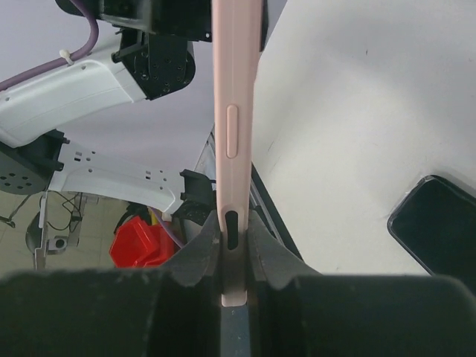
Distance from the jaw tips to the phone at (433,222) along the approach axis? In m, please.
~0.061m
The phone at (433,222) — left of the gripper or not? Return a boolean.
false
